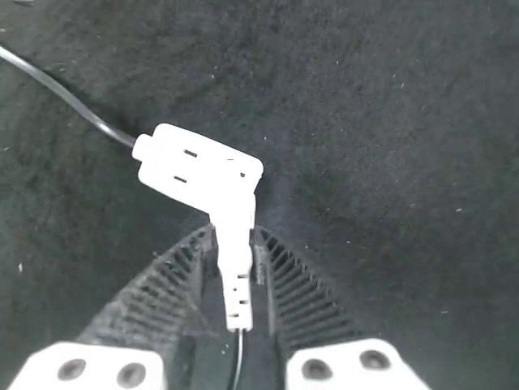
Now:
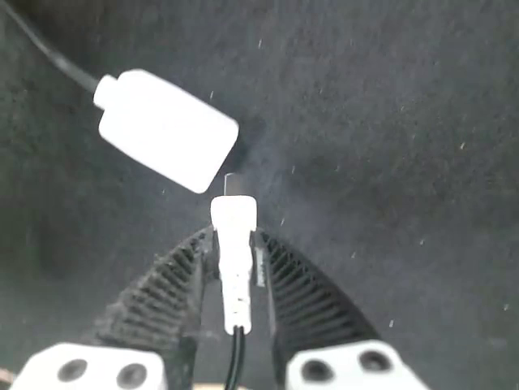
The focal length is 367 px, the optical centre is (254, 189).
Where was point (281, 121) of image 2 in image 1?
[292, 206]
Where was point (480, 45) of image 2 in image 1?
[451, 127]
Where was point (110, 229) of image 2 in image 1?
hidden
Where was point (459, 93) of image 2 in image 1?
[444, 168]
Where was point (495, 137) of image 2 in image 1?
[487, 203]
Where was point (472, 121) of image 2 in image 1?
[462, 190]
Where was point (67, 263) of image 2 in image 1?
hidden
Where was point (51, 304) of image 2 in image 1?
out of view
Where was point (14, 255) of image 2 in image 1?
hidden
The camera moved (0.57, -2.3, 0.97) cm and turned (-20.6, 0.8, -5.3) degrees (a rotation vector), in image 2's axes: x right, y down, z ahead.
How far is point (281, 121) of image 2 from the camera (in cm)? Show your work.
Same point in image 1: (292, 206)
Lens distortion: small
With the camera's turn undone = (292, 206) rotated by (20.6, -0.8, 5.3) degrees = (293, 74)
Parallax in y = 74 - 121 = -47 px
Pixels from centre = 74 - 189 = -115 px
Depth = (focal length · move down - pixels from centre · move ahead) / parallax = (367 · (-2.3) - (-115) · 0.97) / (-47) = (-844.1 - (-111.55)) / (-47) = -732.55 / (-47) = 15.6 cm
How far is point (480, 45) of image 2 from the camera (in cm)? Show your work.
Same point in image 1: (451, 127)
Lens distortion: small
With the camera's turn undone = (451, 127) rotated by (20.6, -0.8, 5.3) degrees = (481, -1)
Parallax in y = -1 - 45 = -46 px
Pixels from centre = -1 - 189 = -190 px
Depth = (focal length · move down - pixels from centre · move ahead) / parallax = (367 · (-2.3) - (-190) · 0.97) / (-46) = (-844.1 - (-184.3)) / (-46) = -659.8 / (-46) = 14.3 cm
